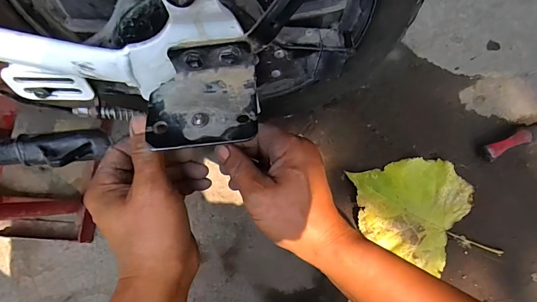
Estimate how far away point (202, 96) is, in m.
0.21
